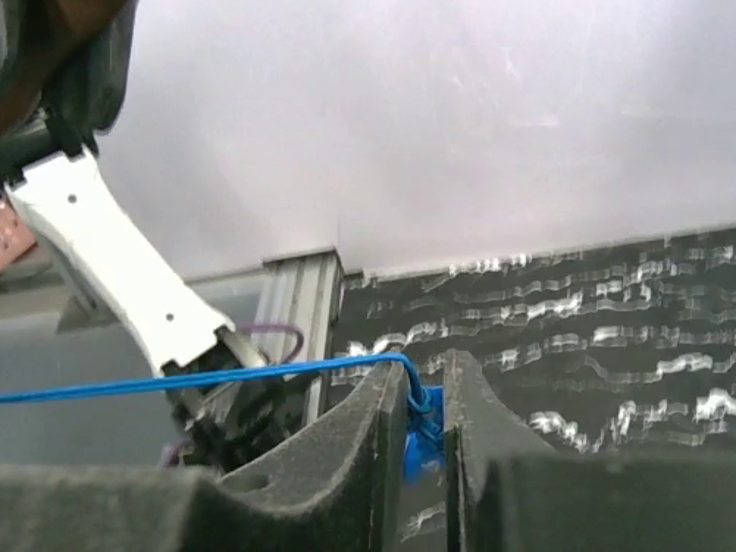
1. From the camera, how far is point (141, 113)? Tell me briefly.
The distance from the camera to point (141, 113) is 73.1 cm.
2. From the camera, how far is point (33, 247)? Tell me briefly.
The distance from the camera to point (33, 247) is 93.3 cm.
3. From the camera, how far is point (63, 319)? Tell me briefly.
The distance from the camera to point (63, 319) is 86.2 cm.
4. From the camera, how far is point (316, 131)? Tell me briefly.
The distance from the camera to point (316, 131) is 73.3 cm.
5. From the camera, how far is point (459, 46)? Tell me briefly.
The distance from the camera to point (459, 46) is 66.3 cm.
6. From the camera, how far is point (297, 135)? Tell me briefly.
The distance from the camera to point (297, 135) is 73.8 cm.
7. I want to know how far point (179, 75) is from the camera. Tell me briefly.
The camera's distance to point (179, 75) comes out to 70.2 cm.
